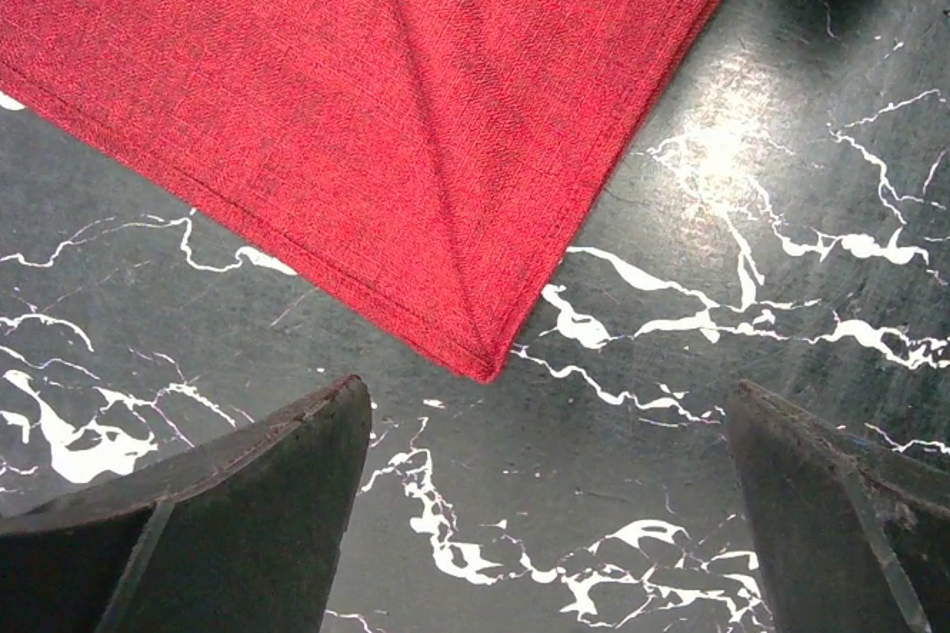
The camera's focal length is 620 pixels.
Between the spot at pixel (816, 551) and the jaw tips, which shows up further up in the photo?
the jaw tips
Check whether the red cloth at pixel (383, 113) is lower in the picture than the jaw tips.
no
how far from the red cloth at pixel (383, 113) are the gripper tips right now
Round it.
approx 13 centimetres
